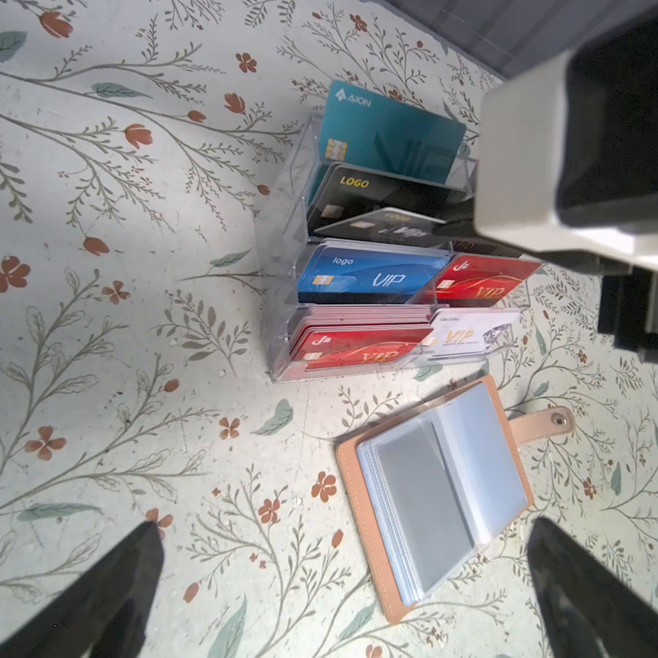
Distance and direction, both horizontal and vertical, from the gripper's aim to the credit cards near x=371, y=279? Give it in cm. Format: JSON Count right and down as positive.
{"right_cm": 2, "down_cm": -1}
How far is the credit cards near x=371, y=279 beyond where the jaws currently end, along the gripper axis? Give it in cm. Format: JSON
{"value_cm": 15}
